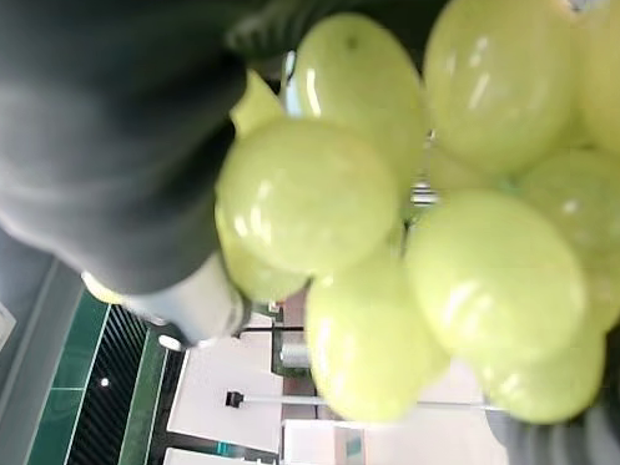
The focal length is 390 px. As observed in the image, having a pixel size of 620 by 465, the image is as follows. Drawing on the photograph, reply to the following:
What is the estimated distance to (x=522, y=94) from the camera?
0.080 metres

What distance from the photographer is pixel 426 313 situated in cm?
7.5

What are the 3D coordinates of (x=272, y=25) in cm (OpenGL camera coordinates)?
(-0.6, 3.4, -6.9)

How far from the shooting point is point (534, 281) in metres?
0.067

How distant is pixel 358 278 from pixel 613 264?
5.2 cm

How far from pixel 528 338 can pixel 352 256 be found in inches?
1.22

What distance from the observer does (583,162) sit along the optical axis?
86 millimetres

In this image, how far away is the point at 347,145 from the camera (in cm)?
7.2

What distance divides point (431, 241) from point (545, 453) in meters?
0.069

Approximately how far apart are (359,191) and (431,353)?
36 mm

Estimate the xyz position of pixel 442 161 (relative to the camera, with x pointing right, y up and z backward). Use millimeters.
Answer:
(28, 15, -89)

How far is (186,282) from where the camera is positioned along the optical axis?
8.0 centimetres

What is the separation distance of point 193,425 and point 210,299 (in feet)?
3.992

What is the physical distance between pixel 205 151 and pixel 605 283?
0.278 ft

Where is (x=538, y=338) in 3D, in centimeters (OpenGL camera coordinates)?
(3.6, -1.7, -6.6)

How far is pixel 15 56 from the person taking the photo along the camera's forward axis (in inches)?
1.75

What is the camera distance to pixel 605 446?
0.087m

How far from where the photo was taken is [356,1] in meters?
0.072
